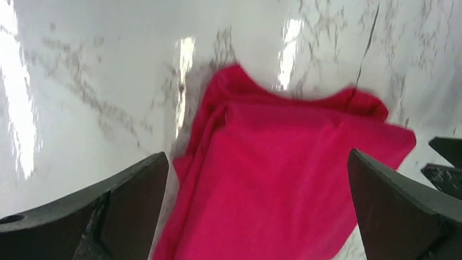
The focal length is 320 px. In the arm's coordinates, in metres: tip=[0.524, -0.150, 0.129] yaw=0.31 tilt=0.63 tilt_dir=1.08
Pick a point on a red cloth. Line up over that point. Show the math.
Red cloth: pixel (265, 208)
Where the gripper would land: (187, 84)
Error right in the picture ~ 0.054 m
Error up in the picture ~ -0.126 m
Picture right, in the arm's axes = (cos(yaw), sin(yaw)) = (cos(0.31), sin(0.31)) = (0.952, 0.305)
Picture up, in the arm's axes = (-sin(yaw), cos(yaw)) = (-0.305, 0.952)
Move = error right * picture right + error up * picture up = 0.054 * (0.952, 0.305) + (-0.126) * (-0.305, 0.952) = (0.090, -0.103) m
Target = tip + move = (0.524, -0.150) + (0.090, -0.103) = (0.614, -0.253) m
Length of the move = sqrt(0.090**2 + (-0.103)**2) = 0.137 m
Lined up before moving (within 0.02 m)? 0.137 >= 0.02, so no
